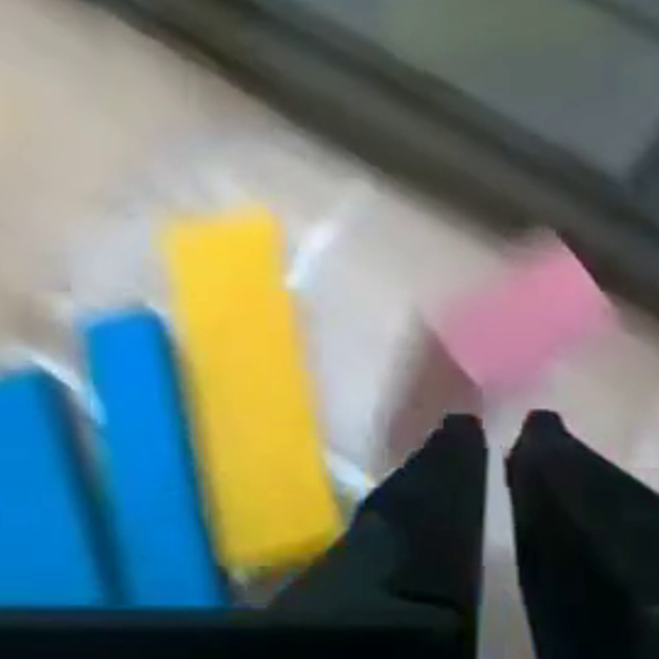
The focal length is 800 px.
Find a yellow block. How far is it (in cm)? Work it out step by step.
Location: (236, 317)
Opposite edges: (211, 219), (283, 564)
Apparent size = sqrt((283 - 211)**2 + (564 - 219)**2) = 352 px
Physical size ~ 7.5 cm
Distance = focal length * physical size / apparent size = 800 * 7.5 / 352 = 17.0 cm
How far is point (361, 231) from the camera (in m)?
0.200
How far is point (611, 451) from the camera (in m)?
0.190
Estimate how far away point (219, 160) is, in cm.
20.1
